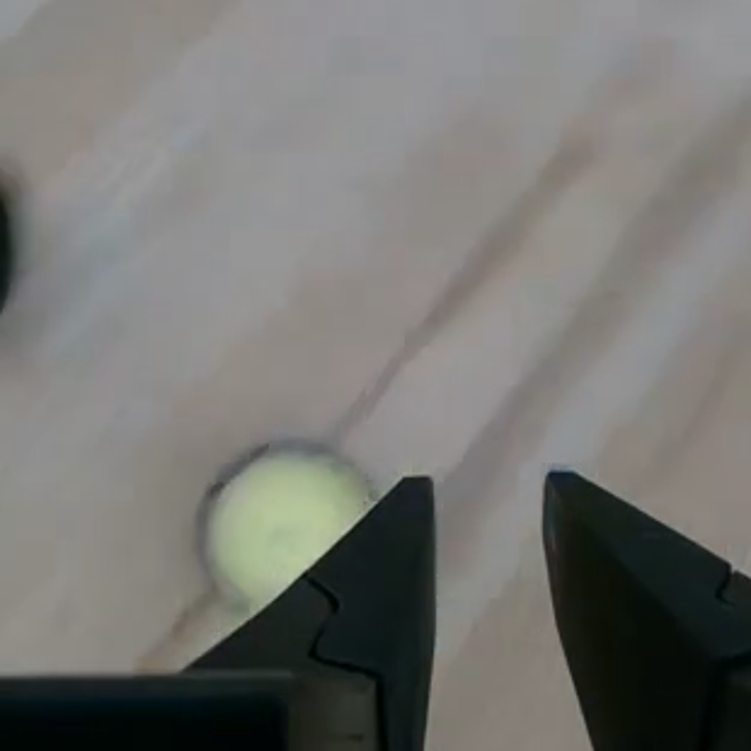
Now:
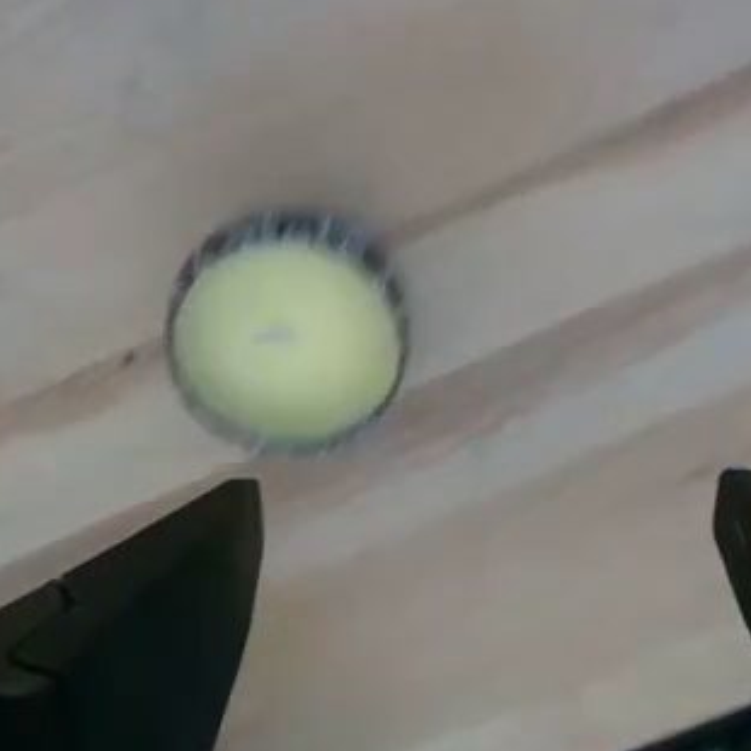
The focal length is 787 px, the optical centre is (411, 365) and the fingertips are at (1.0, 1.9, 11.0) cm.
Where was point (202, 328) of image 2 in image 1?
[227, 550]
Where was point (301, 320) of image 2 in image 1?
[293, 517]
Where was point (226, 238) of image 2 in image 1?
[220, 482]
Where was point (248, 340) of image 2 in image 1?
[264, 545]
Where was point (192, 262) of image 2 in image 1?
[201, 511]
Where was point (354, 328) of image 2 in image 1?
[335, 504]
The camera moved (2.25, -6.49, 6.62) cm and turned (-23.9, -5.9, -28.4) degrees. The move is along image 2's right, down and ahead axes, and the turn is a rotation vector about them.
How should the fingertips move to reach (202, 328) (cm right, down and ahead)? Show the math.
In image 1: (227, 550)
Lens distortion: small
With the camera's turn undone = (227, 550) rotated by (23.9, 5.9, 28.4) degrees = (323, 140)
Parallax in y = 140 − 328 = -188 px
Pixels from centre = 140 − 365 = -225 px
Depth = (focal length × move down − pixels from centre × move ahead) / parallax = (787 × (-6.49) − (-225) × 6.62) / (-188) = (-5107.63 − (-1489.5)) / (-188) = -3618.13 / (-188) = 19.2 cm
Right of the camera = (x − centre x) × depth / focal length = (202 − 411) × 19.2 / 787 = -5.1 cm
Down from the camera = (y − centre y) × depth / focal length = (328 − 365) × 19.2 / 787 = -0.9 cm
From the fingertips = (right, down, depth) − fingertips = (-5.1, -0.9, 19.2) − (1.0, 1.9, 11.0) = (-6.1, -2.8, 8.2) cm
Between the fingers? no
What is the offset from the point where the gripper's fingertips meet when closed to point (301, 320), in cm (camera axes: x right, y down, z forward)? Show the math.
In image 1: (293, 517)
Lens distortion: small
With the camera's turn undone = (293, 517) rotated by (23.9, 5.9, 28.4) degrees = (394, 141)
Parallax in y = 141 − 320 = -179 px
Pixels from centre = 141 − 365 = -224 px
Depth = (focal length × move down − pixels from centre × move ahead) / parallax = (787 × (-6.49) − (-224) × 6.62) / (-179) = (-5107.63 − (-1482.88)) / (-179) = -3624.75 / (-179) = 20.2 cm
Right of the camera = (x − centre x) × depth / focal length = (301 − 411) × 20.2 / 787 = -2.8 cm
Down from the camera = (y − centre y) × depth / focal length = (320 − 365) × 20.2 / 787 = -1.2 cm
From the fingertips = (right, down, depth) − fingertips = (-2.8, -1.2, 20.2) − (1.0, 1.9, 11.0) = (-3.8, -3.1, 9.2) cm
Between the fingers? no
